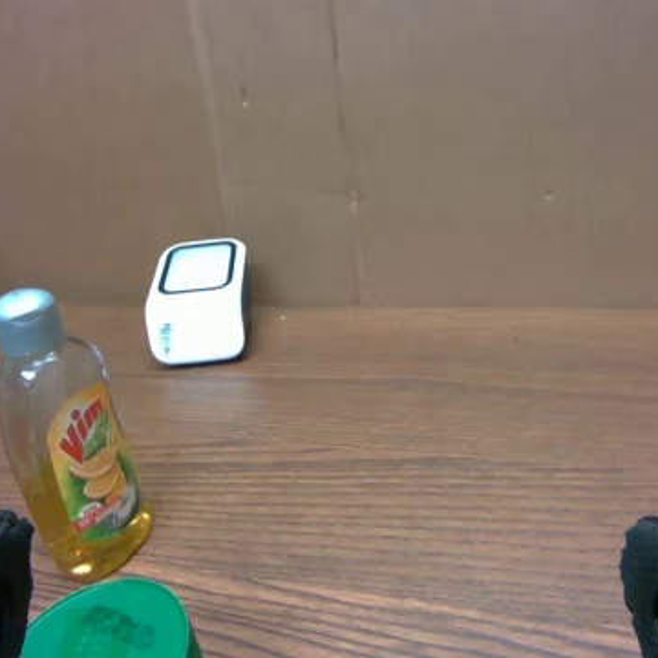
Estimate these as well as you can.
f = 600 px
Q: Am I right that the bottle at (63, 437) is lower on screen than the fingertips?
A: no
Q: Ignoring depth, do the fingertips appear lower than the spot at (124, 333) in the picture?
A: yes
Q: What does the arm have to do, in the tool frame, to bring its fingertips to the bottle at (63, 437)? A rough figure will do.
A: left by 14 cm / down by 11 cm / forward by 18 cm
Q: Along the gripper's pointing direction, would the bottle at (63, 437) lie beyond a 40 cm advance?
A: no
